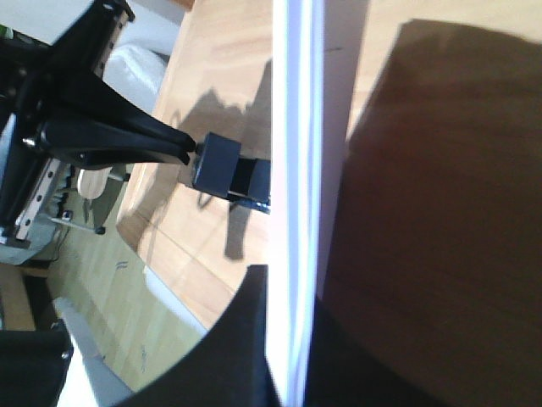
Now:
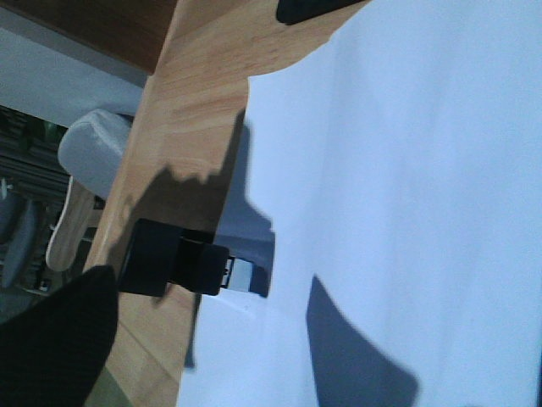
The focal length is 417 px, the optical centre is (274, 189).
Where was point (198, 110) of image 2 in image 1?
[238, 48]
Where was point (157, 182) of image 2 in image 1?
[197, 114]
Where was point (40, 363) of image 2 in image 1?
on the gripper
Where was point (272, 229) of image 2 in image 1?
hidden
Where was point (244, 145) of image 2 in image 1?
hidden
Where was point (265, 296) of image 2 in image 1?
hidden
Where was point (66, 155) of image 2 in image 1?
hidden
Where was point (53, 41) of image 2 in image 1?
out of view
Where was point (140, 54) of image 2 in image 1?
out of view
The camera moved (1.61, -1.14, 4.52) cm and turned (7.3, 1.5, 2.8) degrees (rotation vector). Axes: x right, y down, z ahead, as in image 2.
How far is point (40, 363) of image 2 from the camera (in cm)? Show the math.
Match in image 1: it moves with the camera, so can't triangulate
Depth ~ 7.0 cm
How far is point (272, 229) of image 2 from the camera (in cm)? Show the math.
Match in image 1: hidden, so can't triangulate
Depth ~ 25.0 cm
